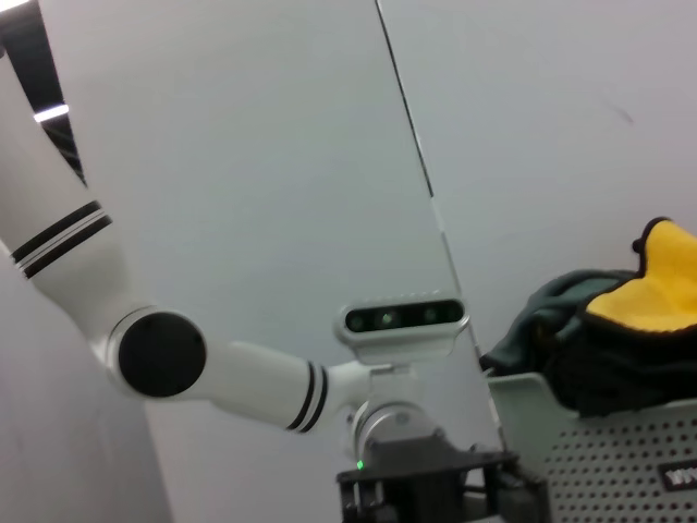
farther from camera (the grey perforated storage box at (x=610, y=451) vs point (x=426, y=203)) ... point (x=426, y=203)
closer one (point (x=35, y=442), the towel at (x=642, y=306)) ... the towel at (x=642, y=306)
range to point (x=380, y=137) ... 75.2 centimetres
